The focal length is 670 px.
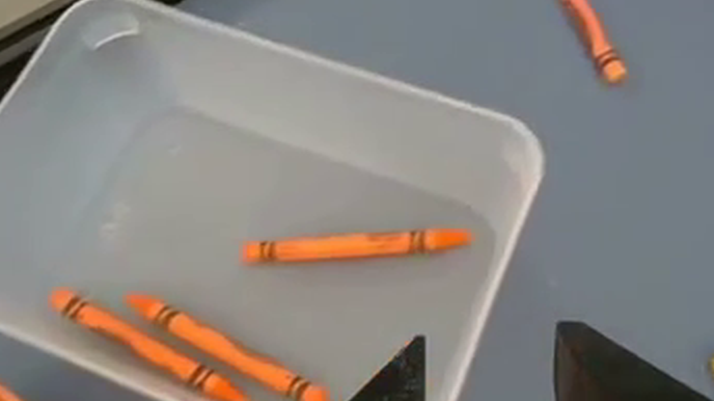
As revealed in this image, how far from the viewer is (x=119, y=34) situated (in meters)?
0.28

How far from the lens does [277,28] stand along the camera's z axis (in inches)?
13.15

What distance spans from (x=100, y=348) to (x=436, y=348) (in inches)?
5.31

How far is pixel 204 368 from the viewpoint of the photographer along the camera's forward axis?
262 millimetres

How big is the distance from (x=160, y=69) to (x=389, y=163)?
0.352 ft

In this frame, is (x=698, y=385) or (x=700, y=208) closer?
(x=698, y=385)

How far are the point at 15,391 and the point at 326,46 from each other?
199 mm

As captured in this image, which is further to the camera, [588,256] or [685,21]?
[685,21]

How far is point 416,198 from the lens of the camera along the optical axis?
0.29 meters

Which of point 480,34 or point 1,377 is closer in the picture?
point 1,377

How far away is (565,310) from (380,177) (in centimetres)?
9.6

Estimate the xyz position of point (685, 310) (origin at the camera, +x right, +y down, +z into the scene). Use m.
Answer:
(0.131, 0.044, 0.255)

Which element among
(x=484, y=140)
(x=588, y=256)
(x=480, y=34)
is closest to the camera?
(x=484, y=140)

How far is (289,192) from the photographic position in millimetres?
296

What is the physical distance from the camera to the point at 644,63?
304mm

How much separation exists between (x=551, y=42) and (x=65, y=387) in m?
0.26

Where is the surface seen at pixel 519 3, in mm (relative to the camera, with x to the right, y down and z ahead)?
(79, -95, 326)

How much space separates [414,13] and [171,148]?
131 millimetres

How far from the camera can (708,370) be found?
245 millimetres

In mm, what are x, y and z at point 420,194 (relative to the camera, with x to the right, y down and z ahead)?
(28, -2, 289)

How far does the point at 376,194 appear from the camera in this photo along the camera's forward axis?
291 millimetres

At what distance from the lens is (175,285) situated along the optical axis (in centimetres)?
28.3

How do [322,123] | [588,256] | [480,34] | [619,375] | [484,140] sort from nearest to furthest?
[619,375]
[484,140]
[588,256]
[322,123]
[480,34]
